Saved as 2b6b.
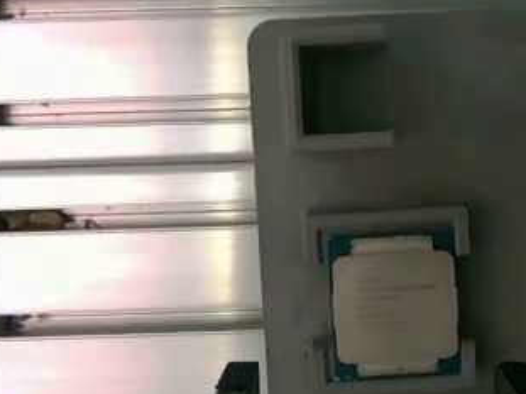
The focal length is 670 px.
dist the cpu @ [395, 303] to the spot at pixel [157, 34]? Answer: 13.1 centimeters.
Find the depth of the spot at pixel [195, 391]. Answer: 26.6 centimeters.
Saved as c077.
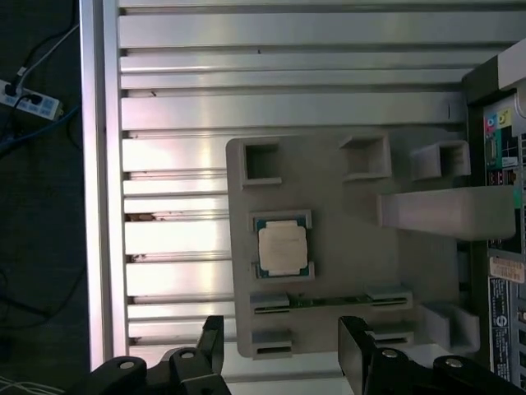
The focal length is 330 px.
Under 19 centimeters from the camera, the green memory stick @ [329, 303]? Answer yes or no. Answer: No.
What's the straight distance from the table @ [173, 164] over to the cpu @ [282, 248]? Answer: 13.1 centimeters.
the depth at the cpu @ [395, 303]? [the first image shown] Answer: 23.4 centimeters.
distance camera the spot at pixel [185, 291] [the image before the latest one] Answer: 26.2 centimeters.
